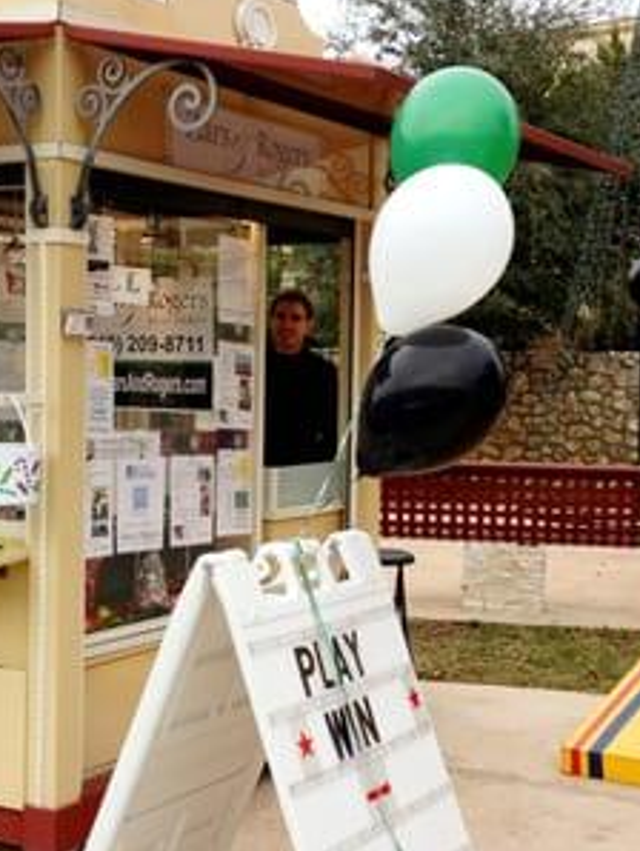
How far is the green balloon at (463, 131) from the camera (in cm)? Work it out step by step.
Edges: (392, 124), (521, 124)
True size ≈ 30.9 cm
Size in pixels = 521 - 392 = 129 px
Focal length ≈ 1390 px
Depth = focal length * true size / size in pixels = 1390 * 30.9 / 129 = 333.0 cm
